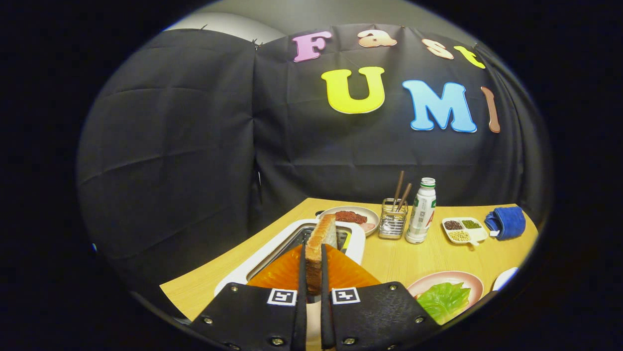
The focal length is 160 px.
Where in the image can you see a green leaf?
[445,300]

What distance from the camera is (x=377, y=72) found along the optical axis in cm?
59.7

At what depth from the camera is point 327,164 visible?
0.78 metres

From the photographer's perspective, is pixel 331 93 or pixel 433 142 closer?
pixel 433 142

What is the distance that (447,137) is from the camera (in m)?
0.52

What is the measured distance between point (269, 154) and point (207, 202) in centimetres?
45.3

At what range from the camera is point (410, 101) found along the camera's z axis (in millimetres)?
567

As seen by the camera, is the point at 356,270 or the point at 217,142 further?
the point at 217,142

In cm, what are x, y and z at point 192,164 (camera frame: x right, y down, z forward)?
(-53.8, -6.4, 59.3)

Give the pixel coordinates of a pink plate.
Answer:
(452,277)

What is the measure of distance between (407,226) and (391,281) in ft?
0.82

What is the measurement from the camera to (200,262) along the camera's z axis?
0.57 meters

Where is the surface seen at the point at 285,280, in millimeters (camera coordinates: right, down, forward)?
(-17, 73, 79)

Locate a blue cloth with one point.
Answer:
(507, 221)

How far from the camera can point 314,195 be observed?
0.83 metres

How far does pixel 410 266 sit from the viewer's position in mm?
266

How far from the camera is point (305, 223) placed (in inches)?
9.83

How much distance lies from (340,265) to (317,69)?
95.4 centimetres

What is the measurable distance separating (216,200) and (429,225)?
871 mm

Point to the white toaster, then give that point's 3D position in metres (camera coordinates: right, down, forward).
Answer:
[359,241], at (0.060, 0.094, 0.181)

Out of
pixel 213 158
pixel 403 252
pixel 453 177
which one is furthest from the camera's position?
pixel 213 158

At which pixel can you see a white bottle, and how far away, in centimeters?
(421, 213), 32.2 centimeters
